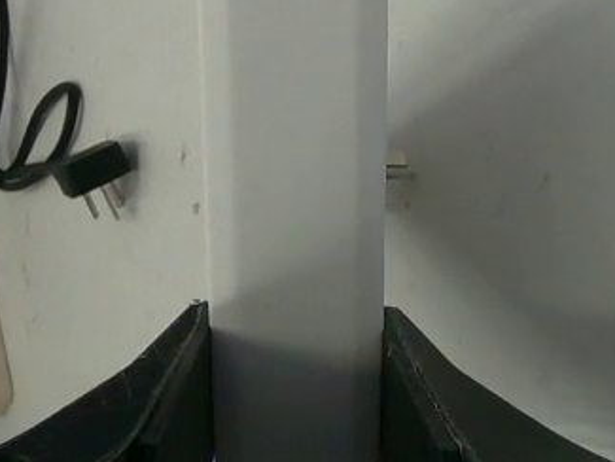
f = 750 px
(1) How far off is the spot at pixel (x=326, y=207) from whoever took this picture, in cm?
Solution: Approx. 12.1 centimeters.
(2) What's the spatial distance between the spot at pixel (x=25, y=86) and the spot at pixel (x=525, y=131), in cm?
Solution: Approx. 43.4 centimeters.
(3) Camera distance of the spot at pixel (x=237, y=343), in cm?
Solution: Approx. 12.8 centimeters.
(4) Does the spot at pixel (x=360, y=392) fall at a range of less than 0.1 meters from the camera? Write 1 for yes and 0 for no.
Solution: 0
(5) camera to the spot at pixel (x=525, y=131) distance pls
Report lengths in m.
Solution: Approx. 0.191 meters.
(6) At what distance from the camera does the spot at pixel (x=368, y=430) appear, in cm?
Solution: Approx. 13.1 centimeters.
